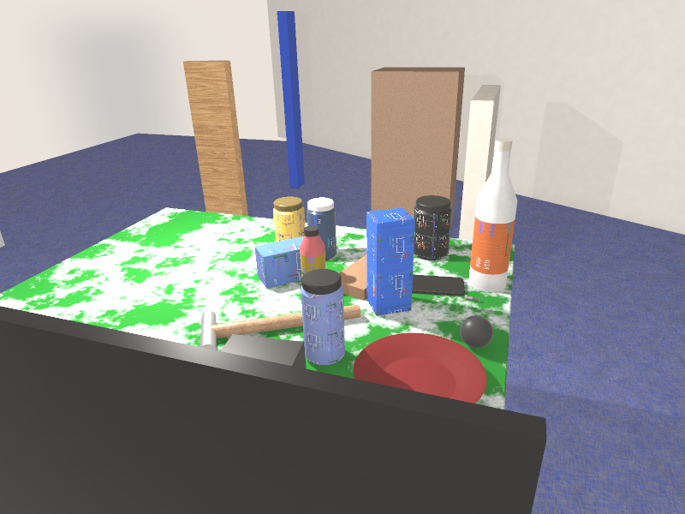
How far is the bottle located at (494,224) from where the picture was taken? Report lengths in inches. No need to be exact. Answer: Roughly 37 in
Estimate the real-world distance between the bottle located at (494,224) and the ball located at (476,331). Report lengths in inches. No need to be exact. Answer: Roughly 9 in
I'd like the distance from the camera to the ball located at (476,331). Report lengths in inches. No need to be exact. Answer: Roughly 31 in
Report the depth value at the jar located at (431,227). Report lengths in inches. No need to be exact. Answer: Roughly 43 in
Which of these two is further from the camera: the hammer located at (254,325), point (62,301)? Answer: Point (62,301)
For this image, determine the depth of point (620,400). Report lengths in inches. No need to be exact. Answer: Roughly 69 in
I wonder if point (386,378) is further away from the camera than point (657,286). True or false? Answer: False
